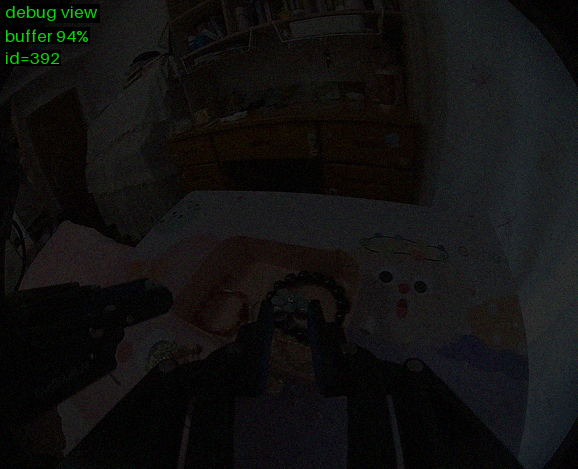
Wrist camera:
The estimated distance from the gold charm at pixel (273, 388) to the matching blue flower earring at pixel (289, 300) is 11 cm.
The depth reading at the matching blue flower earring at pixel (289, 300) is 13 cm.
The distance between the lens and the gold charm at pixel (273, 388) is 18 cm.
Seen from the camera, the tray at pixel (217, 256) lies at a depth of 27 cm.
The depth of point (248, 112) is 95 cm.
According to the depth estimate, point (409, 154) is 62 cm from the camera.
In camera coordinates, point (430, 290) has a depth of 22 cm.
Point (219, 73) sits 107 cm from the camera.
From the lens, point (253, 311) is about 24 cm away.
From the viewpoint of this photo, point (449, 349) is 17 cm away.
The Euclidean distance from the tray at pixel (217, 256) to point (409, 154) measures 70 cm.
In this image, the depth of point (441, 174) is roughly 35 cm.
